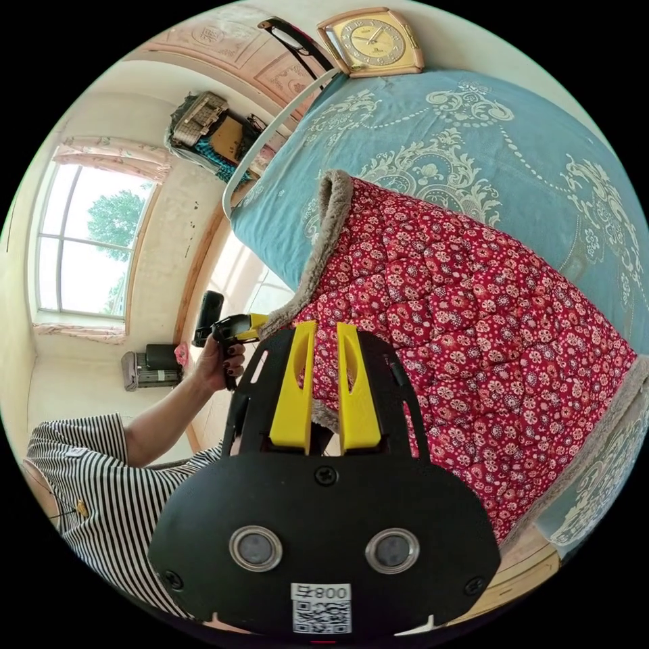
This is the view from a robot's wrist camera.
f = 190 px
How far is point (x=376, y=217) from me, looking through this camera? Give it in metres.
roughly 0.211 m
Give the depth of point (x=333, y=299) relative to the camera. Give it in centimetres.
roughly 23.1 cm
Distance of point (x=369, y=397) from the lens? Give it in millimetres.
roughly 73 mm
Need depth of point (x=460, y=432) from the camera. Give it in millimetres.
roughly 140 mm
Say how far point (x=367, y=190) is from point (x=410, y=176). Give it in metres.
roughly 0.114 m
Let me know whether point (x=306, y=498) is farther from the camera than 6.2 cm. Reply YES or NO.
NO
